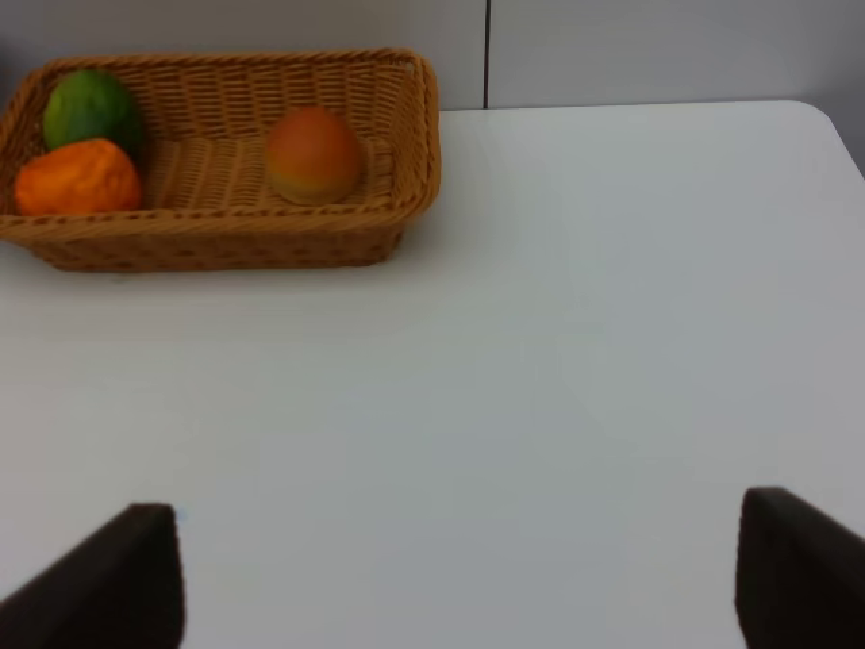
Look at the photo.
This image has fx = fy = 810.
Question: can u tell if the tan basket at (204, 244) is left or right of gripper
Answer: left

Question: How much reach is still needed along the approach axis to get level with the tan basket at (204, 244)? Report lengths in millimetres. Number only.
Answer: 394

